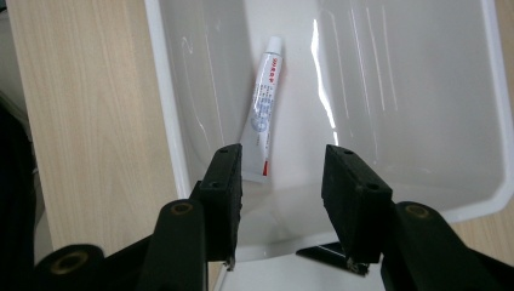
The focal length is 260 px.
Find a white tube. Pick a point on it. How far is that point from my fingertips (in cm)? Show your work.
Where the fingertips would meet: pixel (277, 160), depth ≈ 11.2 cm
White tube: pixel (256, 131), depth ≈ 25.1 cm
Ahead = object depth - fingertip depth = 25.1 - 11.2 = 13.9 cm
Right of the fingertips ≈ -0.9 cm
Down from the fingertips ≈ -2.0 cm
Straight-line distance = √(ahead² + right² + down²) = √(13.9² + (-0.9)² + (-2.0)²) = 14.1 cm
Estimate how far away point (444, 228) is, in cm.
6.1
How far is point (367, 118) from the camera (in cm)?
25.7
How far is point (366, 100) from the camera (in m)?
0.259
